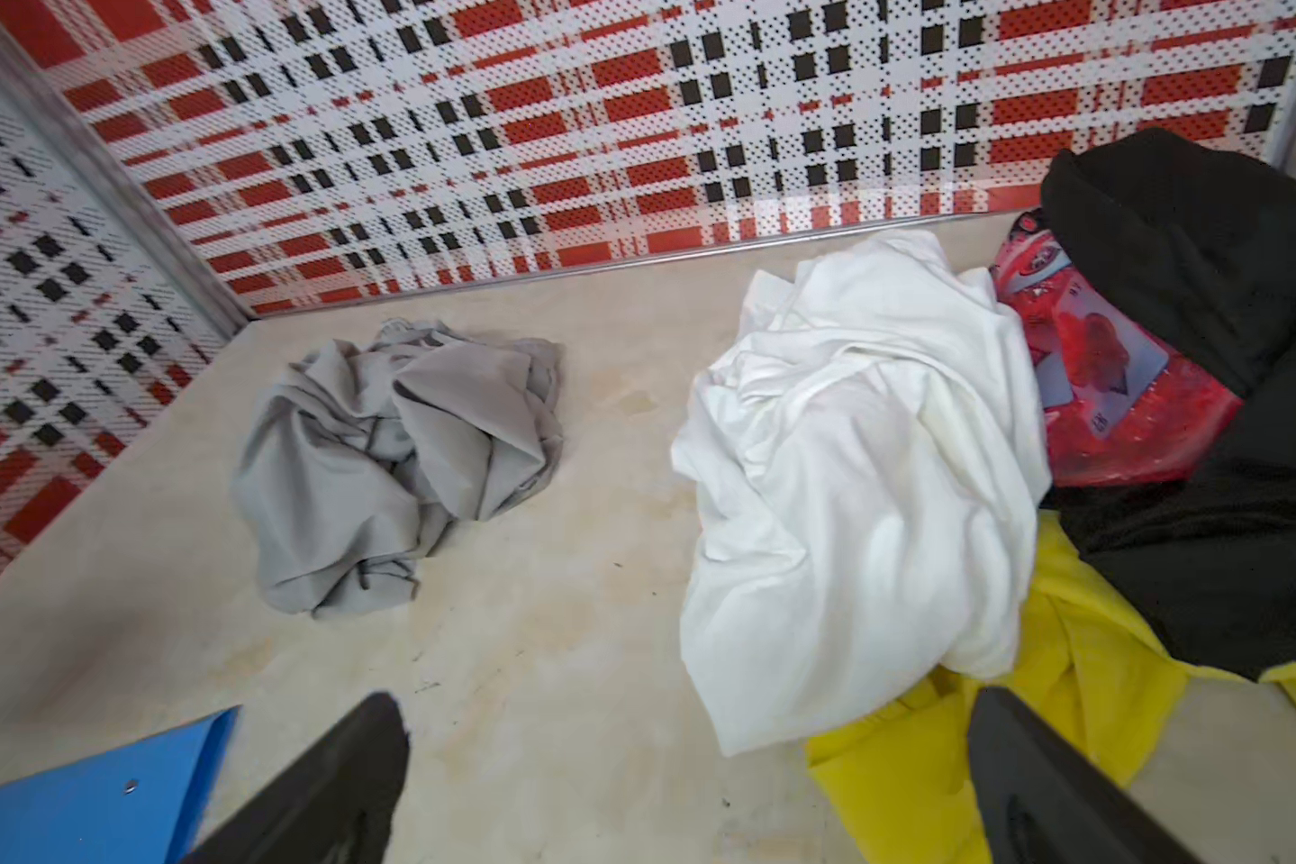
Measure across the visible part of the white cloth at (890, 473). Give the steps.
Real span ≈ 17.2 cm
Edge pixels: (701, 519), (1043, 436)
Span in the image = √((1043 − 701)² + (519 − 436)²) = 352 px
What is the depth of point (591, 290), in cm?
63.7
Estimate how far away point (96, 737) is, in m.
0.403
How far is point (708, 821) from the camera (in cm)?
28.2
